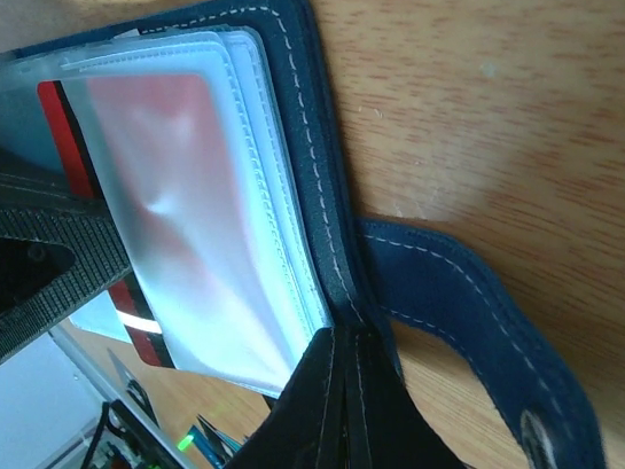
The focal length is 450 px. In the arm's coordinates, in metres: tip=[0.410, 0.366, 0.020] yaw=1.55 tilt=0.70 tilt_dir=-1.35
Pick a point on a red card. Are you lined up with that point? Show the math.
Red card: pixel (56, 137)
Spot straight below the gripper: (362, 332)
Error right in the image ≈ -0.082 m
Error up in the image ≈ 0.029 m
Image right, in the arm's axes = (cos(yaw), sin(yaw)) = (cos(1.55), sin(1.55)) = (0.021, 1.000)
Image up, in the arm's axes = (-sin(yaw), cos(yaw)) = (-1.000, 0.021)
Move = error right × image right + error up × image up = -0.082 × (0.021, 1.000) + 0.029 × (-1.000, 0.021) = (-0.031, -0.081) m
New position = tip + move = (0.410, 0.366) + (-0.031, -0.081) = (0.379, 0.285) m
Distance to move = √((-0.031)² + (-0.081)²) = 0.087 m
Lined up (within 0.02 m)? 0.087 ≥ 0.02, so no
